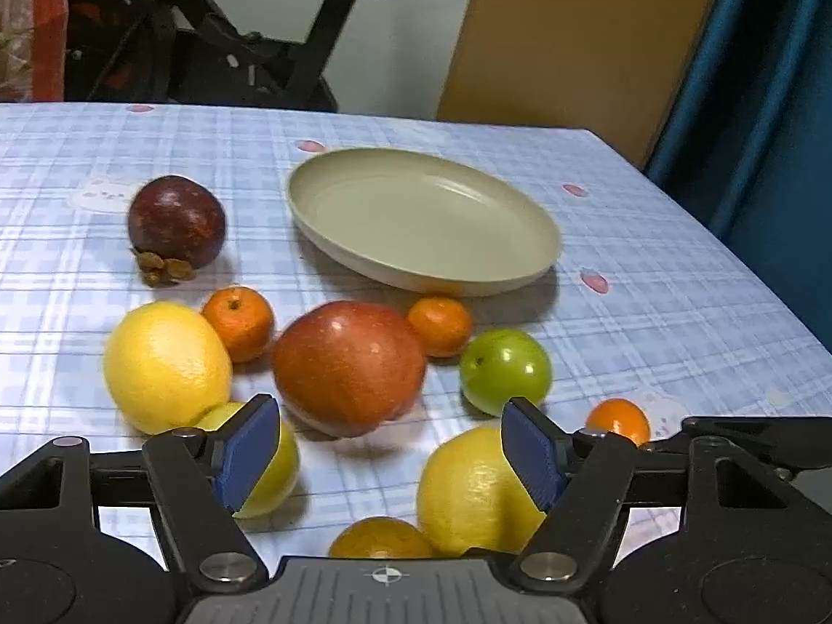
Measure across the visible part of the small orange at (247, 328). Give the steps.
Physical span ≈ 3.7 cm
Edges: (222, 289), (263, 352)
Apparent span = √((263 − 222)² + (352 − 289)²) = 75 px
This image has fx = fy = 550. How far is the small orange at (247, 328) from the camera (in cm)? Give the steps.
Distance = focal length × physical span ÷ apparent span = 550 × 3.7 ÷ 75 = 27.1 cm
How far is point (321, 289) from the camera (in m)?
0.330
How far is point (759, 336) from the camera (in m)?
0.394
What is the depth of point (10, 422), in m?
0.204
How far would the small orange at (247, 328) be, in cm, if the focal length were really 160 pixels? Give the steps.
Distance = focal length × physical span ÷ apparent span = 160 × 3.7 ÷ 75 = 7.9 cm
